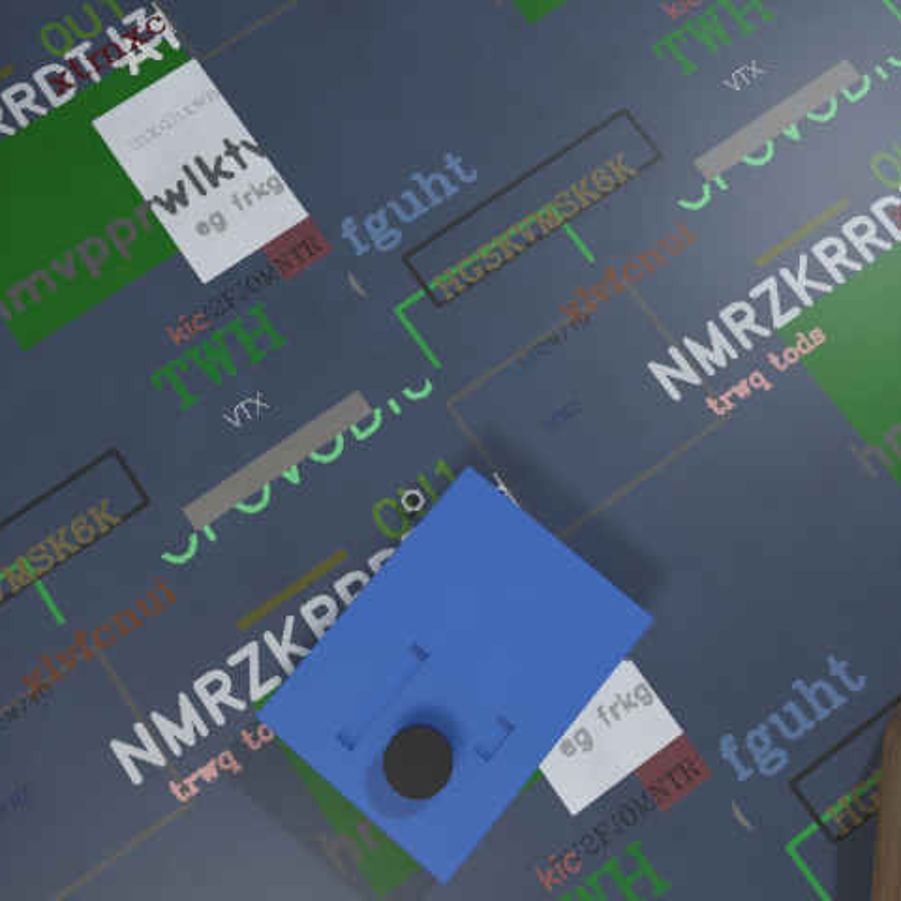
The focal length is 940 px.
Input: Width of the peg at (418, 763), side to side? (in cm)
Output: 2.8
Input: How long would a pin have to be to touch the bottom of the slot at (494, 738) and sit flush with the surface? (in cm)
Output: 0.3
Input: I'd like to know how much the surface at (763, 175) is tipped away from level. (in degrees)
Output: 0
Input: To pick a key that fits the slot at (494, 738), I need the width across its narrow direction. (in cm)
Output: 0.7
